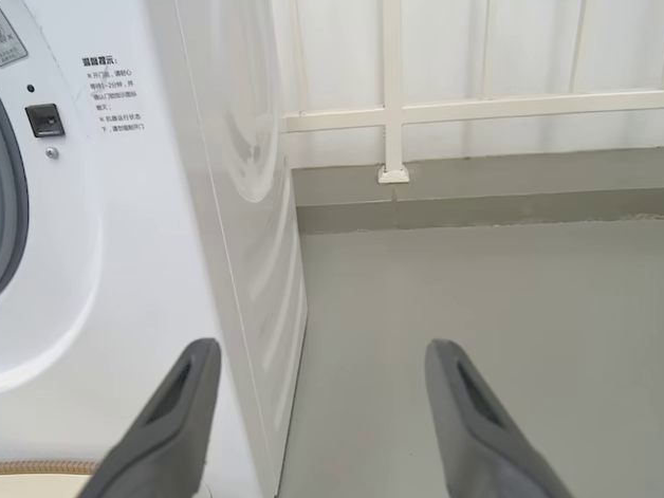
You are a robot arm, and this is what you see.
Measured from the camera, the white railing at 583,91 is 46.5 inches away.
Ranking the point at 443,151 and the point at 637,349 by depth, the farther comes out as the point at 443,151.
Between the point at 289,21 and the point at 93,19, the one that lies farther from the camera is the point at 289,21.
